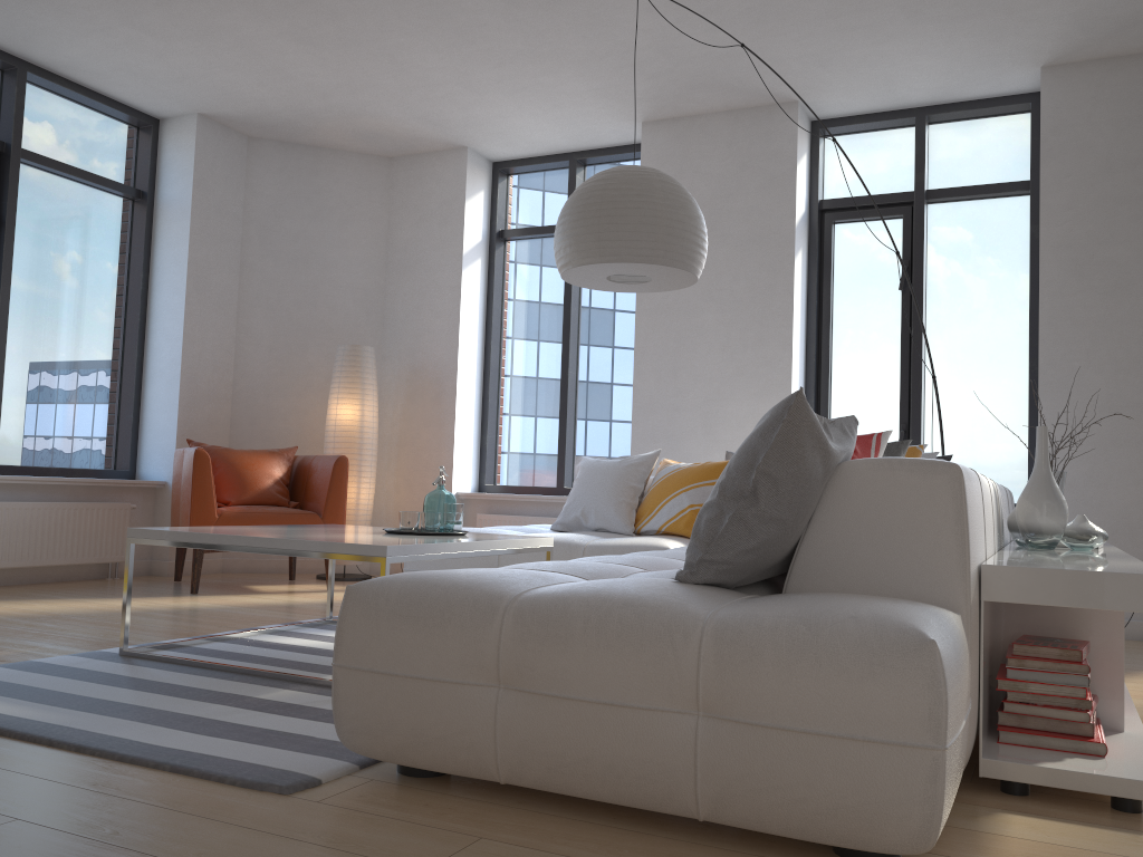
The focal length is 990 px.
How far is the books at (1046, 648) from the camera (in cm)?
242.0
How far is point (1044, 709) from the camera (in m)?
2.38
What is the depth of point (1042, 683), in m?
2.40
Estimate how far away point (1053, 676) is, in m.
2.40
